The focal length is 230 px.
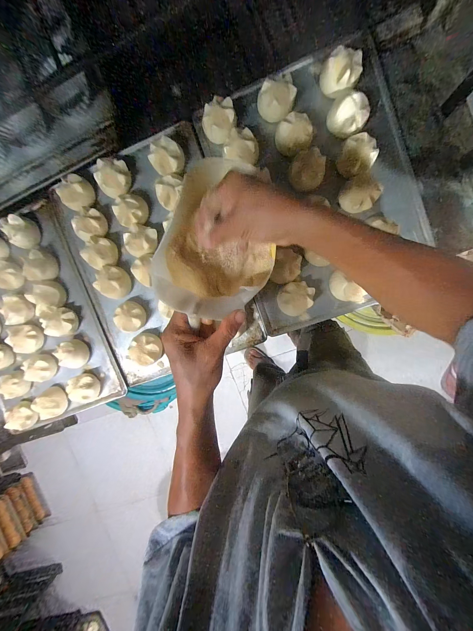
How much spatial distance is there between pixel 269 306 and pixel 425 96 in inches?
17.74

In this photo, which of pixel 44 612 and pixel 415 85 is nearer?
pixel 415 85

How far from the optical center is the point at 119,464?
74.03 inches

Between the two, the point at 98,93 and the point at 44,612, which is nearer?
the point at 98,93

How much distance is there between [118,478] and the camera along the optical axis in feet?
6.11

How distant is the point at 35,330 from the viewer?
506mm

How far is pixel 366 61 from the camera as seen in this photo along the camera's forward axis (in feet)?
1.36

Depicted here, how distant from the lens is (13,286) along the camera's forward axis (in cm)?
48.3

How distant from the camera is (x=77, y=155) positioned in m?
0.48

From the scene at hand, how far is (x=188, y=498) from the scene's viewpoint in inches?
11.99

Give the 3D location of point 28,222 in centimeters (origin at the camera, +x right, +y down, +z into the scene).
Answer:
(-43.4, -19.5, 48.6)

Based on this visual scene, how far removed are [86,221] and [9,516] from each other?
6.124 ft

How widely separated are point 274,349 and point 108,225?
40.41 inches

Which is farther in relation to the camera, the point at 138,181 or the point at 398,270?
the point at 138,181

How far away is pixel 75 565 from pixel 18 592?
0.28 m

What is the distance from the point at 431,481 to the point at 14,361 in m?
0.77

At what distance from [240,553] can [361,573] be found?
0.11m

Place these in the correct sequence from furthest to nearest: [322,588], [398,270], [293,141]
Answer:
[293,141] > [398,270] > [322,588]

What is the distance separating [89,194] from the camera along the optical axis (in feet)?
1.55

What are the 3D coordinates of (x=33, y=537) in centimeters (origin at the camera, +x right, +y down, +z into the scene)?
(-129.0, 141.5, 148.5)

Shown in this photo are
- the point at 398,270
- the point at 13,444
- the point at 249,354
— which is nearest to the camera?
the point at 398,270

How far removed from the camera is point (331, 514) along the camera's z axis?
0.18 meters

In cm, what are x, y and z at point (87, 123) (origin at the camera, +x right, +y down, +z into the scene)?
(-29.2, -37.6, 45.7)
